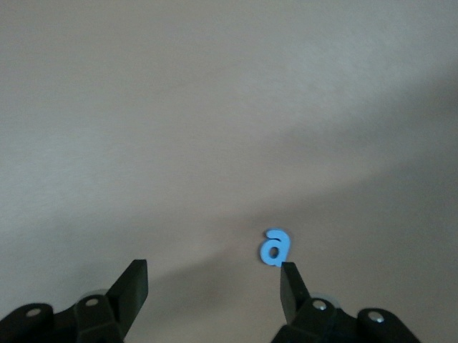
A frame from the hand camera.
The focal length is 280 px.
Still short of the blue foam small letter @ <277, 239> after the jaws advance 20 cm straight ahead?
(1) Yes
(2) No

2

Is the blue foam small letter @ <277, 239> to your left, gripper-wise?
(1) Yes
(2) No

2

